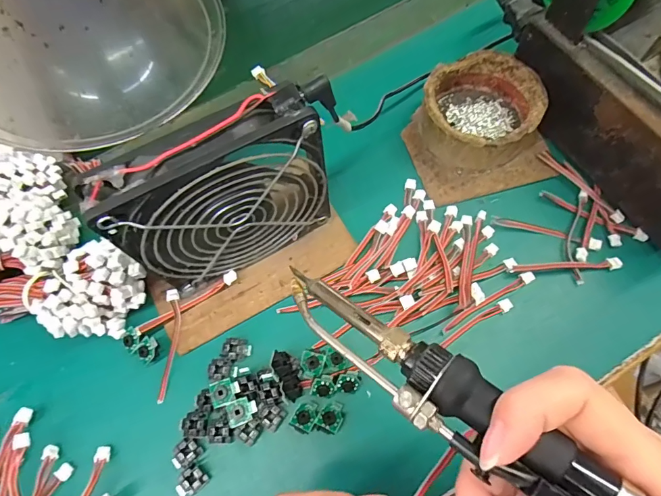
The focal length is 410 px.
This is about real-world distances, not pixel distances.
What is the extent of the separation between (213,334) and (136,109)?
19.8 cm

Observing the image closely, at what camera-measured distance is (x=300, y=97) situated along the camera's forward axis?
19.6 centimetres

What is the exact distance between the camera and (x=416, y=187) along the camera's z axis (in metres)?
0.32

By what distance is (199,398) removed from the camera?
263mm

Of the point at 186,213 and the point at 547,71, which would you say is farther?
the point at 547,71

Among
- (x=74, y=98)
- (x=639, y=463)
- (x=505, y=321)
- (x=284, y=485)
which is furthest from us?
(x=74, y=98)

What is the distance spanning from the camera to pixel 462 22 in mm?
366

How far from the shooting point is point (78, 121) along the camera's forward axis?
0.32m

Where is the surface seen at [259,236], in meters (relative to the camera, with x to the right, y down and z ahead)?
(-0.047, -0.007, 0.269)

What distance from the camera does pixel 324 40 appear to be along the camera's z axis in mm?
384

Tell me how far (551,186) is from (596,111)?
5.8 cm

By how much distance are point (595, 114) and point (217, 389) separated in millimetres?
305

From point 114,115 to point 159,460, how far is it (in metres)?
0.26

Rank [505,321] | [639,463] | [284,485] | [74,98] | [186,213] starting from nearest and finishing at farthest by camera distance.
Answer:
[639,463] → [186,213] → [284,485] → [505,321] → [74,98]

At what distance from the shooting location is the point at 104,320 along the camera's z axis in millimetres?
273

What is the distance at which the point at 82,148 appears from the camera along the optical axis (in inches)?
12.80

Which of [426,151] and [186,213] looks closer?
[186,213]

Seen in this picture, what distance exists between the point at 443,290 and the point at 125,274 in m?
0.21

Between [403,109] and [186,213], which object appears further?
[403,109]

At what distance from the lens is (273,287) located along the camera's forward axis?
0.959 ft

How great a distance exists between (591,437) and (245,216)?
0.19 m

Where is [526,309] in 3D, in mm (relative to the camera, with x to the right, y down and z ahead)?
(133, 41, 279)

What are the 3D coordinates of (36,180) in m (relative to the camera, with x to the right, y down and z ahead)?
(-0.214, -0.049, 0.300)
